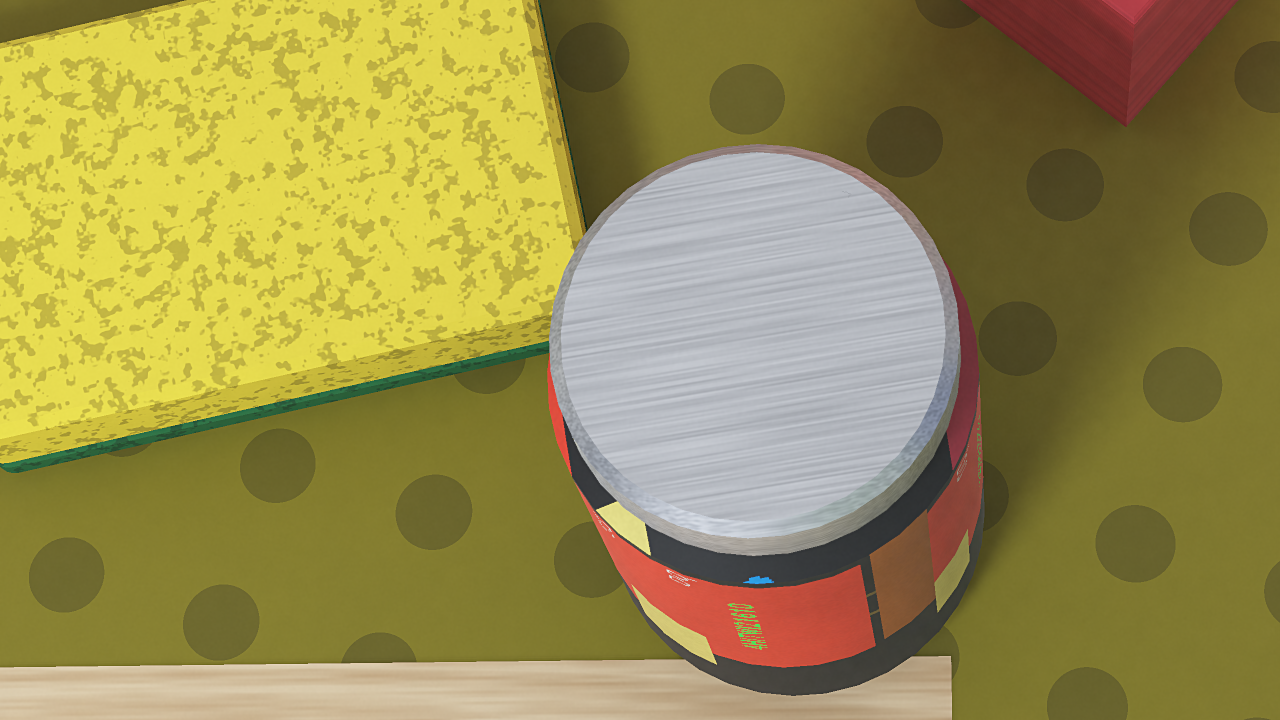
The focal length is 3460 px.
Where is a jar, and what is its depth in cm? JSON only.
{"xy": [773, 416], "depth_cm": 50.1}
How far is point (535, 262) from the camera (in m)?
0.606
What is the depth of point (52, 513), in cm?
62.8
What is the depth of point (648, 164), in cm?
63.5
